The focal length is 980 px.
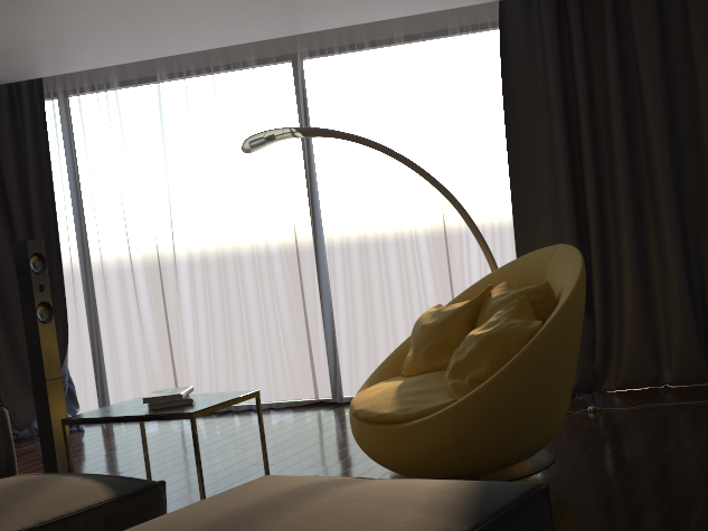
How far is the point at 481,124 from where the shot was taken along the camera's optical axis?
21.7 ft

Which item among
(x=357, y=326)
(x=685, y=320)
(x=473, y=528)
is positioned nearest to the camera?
(x=473, y=528)

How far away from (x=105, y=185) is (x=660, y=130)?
13.5 ft

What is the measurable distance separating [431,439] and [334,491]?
133 centimetres

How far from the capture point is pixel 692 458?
418 cm

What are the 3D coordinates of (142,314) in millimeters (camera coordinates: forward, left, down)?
(7540, 1535, 366)

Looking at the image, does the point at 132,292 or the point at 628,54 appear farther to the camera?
the point at 132,292

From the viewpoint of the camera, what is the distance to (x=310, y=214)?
7105 millimetres

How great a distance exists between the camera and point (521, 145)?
6.14m

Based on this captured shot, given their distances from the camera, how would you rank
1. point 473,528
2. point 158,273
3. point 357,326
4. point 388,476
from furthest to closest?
point 158,273
point 357,326
point 388,476
point 473,528

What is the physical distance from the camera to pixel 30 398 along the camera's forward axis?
25.6 feet

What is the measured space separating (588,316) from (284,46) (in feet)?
9.34

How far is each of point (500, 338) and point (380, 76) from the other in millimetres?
3200

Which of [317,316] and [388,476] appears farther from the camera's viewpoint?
[317,316]

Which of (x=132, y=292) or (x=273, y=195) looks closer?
(x=273, y=195)

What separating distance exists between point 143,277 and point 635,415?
3909 mm

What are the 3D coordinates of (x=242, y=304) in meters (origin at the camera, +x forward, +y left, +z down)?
(7.32, 0.80, 0.29)

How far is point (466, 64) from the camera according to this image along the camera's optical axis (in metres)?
6.61

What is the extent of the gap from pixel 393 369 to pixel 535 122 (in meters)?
1.97

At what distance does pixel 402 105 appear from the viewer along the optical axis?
674 cm

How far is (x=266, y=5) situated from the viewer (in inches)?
224

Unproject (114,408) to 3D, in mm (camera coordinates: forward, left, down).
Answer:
(4077, 940, 571)

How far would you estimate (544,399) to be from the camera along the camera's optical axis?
400cm
